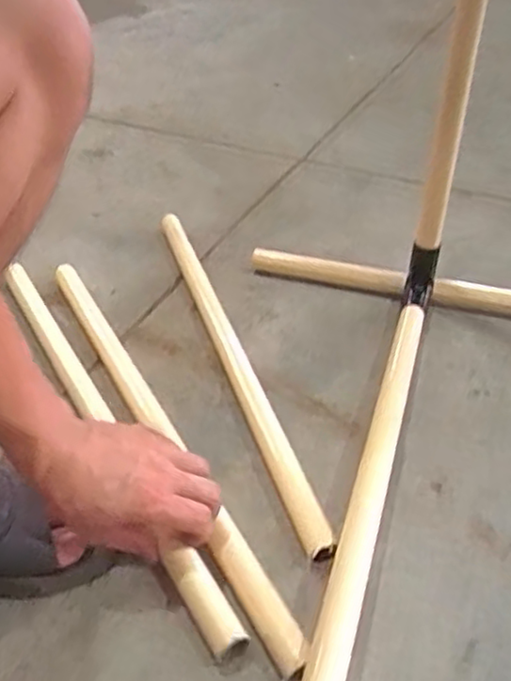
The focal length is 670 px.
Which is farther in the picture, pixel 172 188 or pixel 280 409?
pixel 172 188

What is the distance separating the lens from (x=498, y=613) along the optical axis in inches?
21.37

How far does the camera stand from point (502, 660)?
20.20 inches

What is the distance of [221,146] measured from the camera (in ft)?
4.15

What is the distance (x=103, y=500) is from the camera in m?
0.49

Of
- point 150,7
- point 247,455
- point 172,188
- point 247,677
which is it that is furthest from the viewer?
point 150,7

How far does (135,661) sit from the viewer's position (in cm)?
49.5

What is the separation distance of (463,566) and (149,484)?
0.905 ft

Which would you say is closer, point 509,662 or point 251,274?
point 509,662

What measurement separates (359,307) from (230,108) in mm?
719

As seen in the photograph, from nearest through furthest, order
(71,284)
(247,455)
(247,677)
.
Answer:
(247,677), (247,455), (71,284)

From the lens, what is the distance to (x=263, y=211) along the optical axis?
1035mm

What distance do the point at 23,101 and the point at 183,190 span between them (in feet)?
2.25

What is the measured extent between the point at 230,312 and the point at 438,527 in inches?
14.21

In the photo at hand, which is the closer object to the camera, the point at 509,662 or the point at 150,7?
the point at 509,662

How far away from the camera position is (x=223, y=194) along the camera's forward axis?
3.565ft

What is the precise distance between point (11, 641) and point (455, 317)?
60.3 centimetres

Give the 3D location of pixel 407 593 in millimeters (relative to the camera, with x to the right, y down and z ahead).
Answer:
(122, 204, 554)

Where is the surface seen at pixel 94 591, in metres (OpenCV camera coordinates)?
(-0.129, 0.201, 0.538)

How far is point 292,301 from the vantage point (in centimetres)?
85.1

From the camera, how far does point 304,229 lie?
39.97 inches

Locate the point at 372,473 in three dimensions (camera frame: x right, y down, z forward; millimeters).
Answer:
(101, 116, 594)

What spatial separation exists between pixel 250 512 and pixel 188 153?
82.0 centimetres
